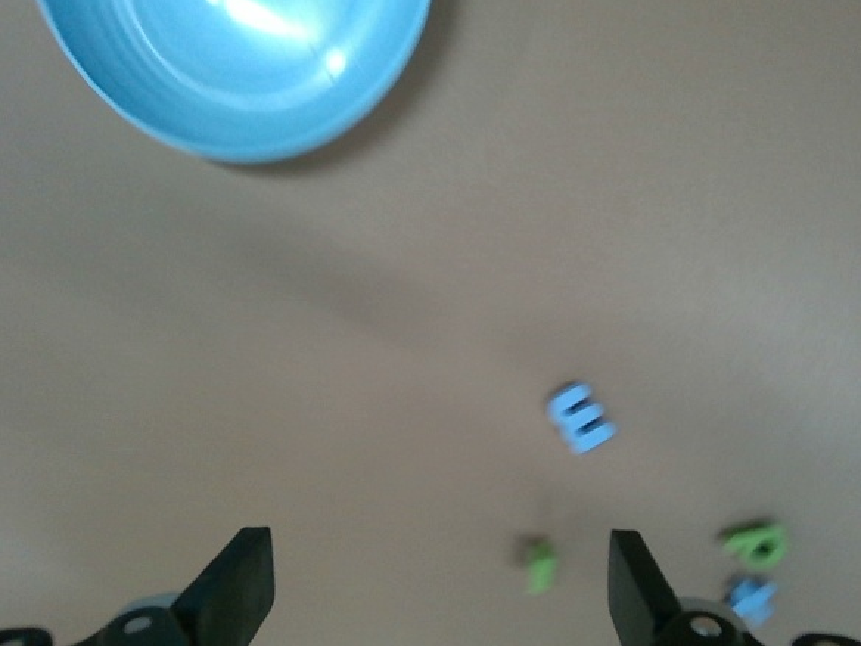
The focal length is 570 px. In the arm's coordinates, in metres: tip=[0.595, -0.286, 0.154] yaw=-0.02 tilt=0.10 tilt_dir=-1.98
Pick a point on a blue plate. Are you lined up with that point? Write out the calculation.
Blue plate: at (233, 73)
Where the gripper would land: (470, 399)
Gap right in the picture ≈ -0.117 m
Gap up in the picture ≈ 0.179 m
Picture right, in the arm's axes = (cos(yaw), sin(yaw)) = (cos(-0.02), sin(-0.02)) = (1.000, -0.020)
Picture up, in the arm's axes = (-sin(yaw), cos(yaw)) = (0.020, 1.000)
Move = gap right * picture right + gap up * picture up = -0.117 * (1.000, -0.020) + 0.179 * (0.020, 1.000) = (-0.113, 0.181) m
Target = tip + move = (0.595, -0.286) + (-0.113, 0.181) = (0.482, -0.105) m
Length of the move = sqrt((-0.113)^2 + 0.181^2) = 0.213 m
Lined up (within 0.02 m)? 0.213 >= 0.02, so no
